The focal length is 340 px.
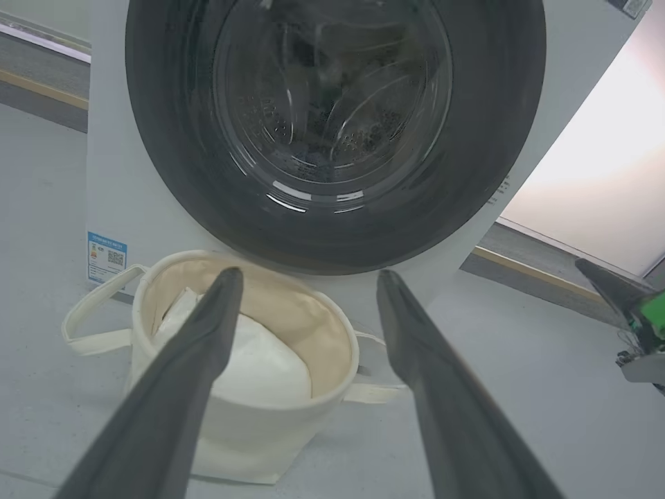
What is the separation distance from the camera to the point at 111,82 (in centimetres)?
41.5

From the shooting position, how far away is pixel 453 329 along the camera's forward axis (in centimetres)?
99.1

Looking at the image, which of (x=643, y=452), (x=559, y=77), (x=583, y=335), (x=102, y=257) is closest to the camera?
(x=559, y=77)

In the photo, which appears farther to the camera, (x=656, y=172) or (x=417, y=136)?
(x=656, y=172)

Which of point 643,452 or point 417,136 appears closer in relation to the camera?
point 417,136

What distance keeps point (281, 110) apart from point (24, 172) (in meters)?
0.817

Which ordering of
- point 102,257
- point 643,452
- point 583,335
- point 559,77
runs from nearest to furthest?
point 559,77
point 102,257
point 643,452
point 583,335

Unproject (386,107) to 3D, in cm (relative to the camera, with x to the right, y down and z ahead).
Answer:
(7.1, -18.9, 45.2)

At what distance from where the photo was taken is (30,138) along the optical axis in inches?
37.96

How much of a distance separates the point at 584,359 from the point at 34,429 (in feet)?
4.672

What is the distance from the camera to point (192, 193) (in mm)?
461

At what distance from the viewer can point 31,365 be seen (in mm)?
491

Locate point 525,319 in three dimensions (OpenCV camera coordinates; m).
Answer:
(0.657, 0.239, 1.193)

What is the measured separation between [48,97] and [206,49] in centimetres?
105.4

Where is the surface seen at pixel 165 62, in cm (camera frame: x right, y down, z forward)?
(-19.5, -21.7, 37.8)

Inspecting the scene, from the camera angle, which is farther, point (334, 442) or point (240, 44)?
point (334, 442)

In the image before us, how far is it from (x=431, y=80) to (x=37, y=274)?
76.1 cm

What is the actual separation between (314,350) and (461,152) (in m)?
0.379

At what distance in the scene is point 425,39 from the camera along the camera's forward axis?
398mm

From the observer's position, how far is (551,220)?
5.356 feet

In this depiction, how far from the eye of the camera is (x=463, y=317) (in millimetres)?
1059

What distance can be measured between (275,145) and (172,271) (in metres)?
0.245

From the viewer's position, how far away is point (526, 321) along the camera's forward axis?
118.9 centimetres
